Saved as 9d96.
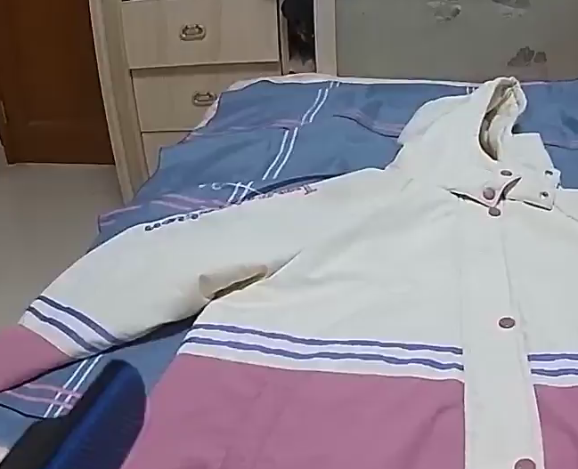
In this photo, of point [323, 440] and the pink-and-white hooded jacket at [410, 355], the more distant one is the pink-and-white hooded jacket at [410, 355].
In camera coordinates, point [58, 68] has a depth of 1965 millimetres.
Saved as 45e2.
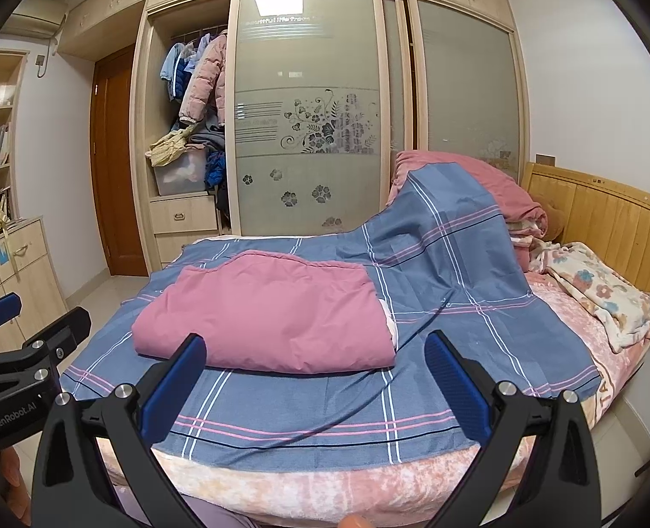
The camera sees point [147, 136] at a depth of 1147 millimetres.
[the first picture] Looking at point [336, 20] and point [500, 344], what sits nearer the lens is point [500, 344].
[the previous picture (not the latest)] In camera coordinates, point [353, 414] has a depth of 388 millimetres.
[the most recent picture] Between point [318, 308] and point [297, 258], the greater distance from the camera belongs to point [297, 258].
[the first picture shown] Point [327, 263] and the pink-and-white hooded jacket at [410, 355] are 146 millimetres apart.
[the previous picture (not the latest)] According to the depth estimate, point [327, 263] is 552 millimetres from the camera.
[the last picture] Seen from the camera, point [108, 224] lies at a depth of 1705 millimetres.
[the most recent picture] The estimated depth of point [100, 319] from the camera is 1306 millimetres.
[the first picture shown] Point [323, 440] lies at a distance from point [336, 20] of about 1090 millimetres.
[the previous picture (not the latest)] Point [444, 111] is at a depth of 800 millimetres.
